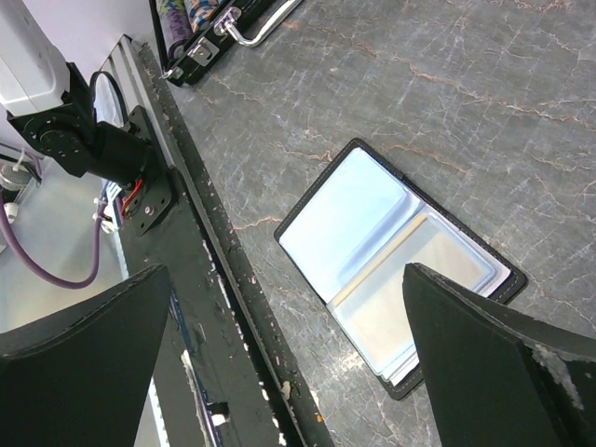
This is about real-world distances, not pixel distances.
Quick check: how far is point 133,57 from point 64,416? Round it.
About 66 centimeters, straight-line.
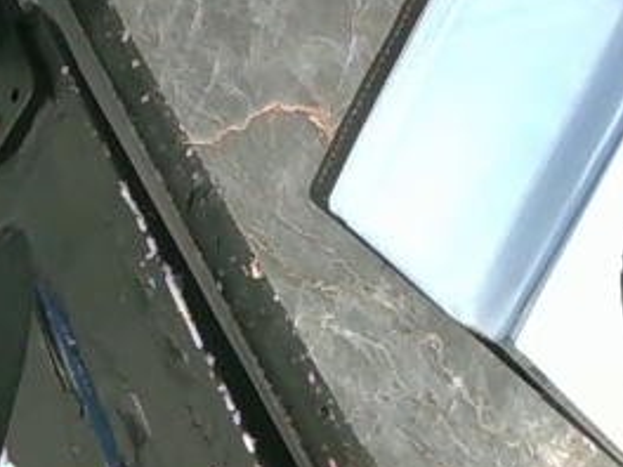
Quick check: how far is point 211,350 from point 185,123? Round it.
About 8 centimeters, straight-line.
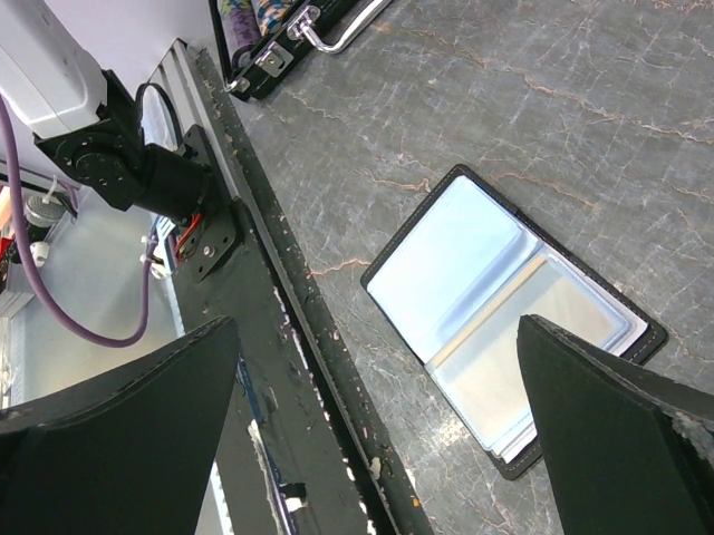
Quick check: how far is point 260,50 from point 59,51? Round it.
About 16 centimeters, straight-line.
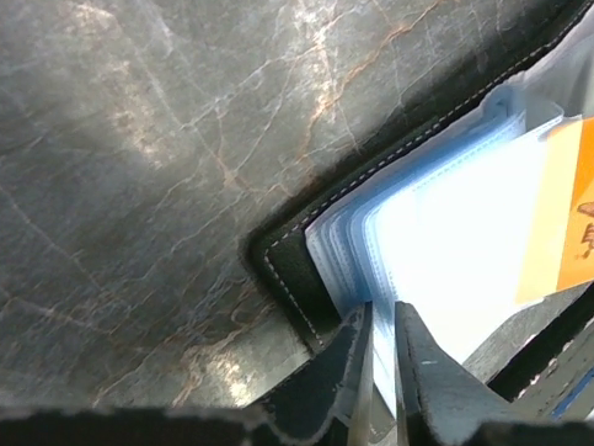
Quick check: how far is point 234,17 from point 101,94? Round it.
About 3 centimeters, straight-line.
